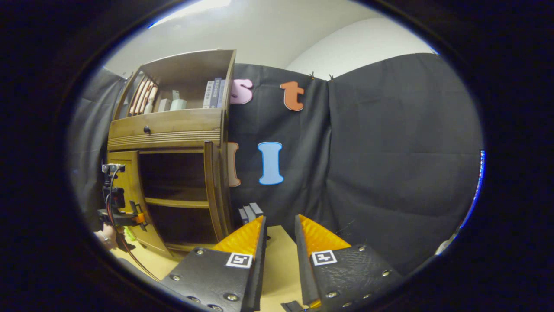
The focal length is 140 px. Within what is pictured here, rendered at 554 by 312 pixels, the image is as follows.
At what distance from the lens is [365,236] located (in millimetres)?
588

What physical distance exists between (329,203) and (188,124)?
991 mm

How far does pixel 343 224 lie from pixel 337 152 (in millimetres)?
558

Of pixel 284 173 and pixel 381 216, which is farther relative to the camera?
pixel 284 173

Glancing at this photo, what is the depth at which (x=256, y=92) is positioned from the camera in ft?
2.89

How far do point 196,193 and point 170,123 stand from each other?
0.40 metres

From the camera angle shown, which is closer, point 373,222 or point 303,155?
point 373,222

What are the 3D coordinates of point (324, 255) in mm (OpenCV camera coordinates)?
(29, 67, 63)

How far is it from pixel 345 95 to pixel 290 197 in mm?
914

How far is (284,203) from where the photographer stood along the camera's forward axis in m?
0.89

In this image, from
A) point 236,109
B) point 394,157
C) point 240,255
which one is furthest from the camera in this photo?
point 236,109

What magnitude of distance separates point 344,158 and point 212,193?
0.84 m

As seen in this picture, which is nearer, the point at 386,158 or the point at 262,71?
the point at 386,158

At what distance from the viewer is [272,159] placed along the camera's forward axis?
86.5 cm

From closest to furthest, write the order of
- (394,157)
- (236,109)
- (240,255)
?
1. (240,255)
2. (394,157)
3. (236,109)

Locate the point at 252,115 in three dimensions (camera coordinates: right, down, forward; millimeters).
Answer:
(-159, -313, 846)

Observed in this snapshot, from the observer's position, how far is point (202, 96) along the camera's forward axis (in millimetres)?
695

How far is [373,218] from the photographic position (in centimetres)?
57.5

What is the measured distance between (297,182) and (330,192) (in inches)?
10.03

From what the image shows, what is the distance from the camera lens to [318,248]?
0.257 feet

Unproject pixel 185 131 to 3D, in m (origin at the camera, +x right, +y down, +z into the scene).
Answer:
(-0.298, -0.102, 0.372)

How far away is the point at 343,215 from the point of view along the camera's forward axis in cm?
76.7

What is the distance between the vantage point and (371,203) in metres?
0.62
